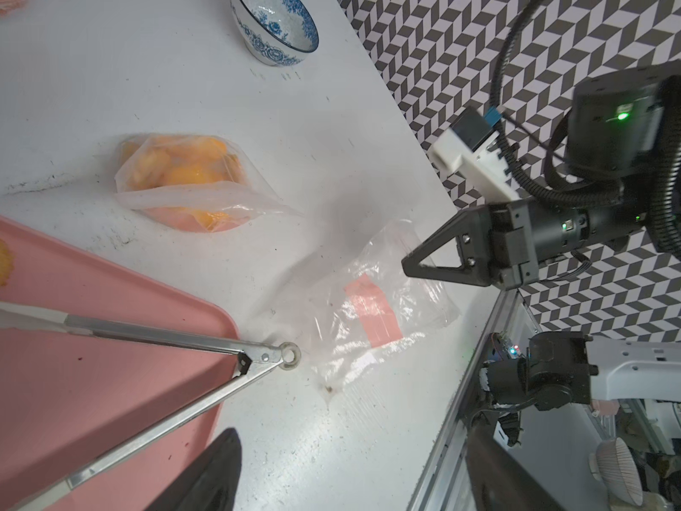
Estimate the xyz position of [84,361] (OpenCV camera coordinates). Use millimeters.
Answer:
(-172, 67, 185)

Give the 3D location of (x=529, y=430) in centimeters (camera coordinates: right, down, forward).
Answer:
(32.1, 28.0, 48.3)

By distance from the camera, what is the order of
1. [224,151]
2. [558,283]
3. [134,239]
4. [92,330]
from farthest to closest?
[558,283]
[224,151]
[134,239]
[92,330]

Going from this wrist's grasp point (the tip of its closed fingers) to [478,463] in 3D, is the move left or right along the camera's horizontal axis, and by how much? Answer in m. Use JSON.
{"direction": "right", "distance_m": 0.042}

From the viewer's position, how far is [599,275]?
1.955 ft

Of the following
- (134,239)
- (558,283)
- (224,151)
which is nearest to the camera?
(134,239)

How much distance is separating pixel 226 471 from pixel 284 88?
0.453 meters

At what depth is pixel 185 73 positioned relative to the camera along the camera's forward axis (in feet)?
1.068

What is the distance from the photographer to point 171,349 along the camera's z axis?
21.9 centimetres

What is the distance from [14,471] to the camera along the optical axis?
151 mm

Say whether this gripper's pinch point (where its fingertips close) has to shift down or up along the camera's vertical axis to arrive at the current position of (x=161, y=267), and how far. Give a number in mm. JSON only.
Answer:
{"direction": "up", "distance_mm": 44}

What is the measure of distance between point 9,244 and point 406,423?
0.398 m

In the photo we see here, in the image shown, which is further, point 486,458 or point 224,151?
point 224,151

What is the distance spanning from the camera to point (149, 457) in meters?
0.189

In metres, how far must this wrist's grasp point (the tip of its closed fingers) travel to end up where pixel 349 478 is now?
0.244

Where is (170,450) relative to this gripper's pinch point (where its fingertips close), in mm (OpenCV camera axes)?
(-122, 78, 105)

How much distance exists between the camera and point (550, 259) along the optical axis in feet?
0.856

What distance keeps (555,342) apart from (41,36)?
1.993 feet

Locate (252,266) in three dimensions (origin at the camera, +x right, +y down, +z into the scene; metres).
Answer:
(-0.090, 0.012, 0.291)

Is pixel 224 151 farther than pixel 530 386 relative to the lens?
No

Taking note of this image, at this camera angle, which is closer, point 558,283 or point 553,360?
point 553,360

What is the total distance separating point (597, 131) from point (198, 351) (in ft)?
1.114

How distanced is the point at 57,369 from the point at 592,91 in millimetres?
405

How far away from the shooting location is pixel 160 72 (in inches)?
12.07

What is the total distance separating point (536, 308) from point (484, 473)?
74.9cm

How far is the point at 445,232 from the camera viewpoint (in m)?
0.268

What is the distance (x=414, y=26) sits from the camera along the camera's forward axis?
0.597 m
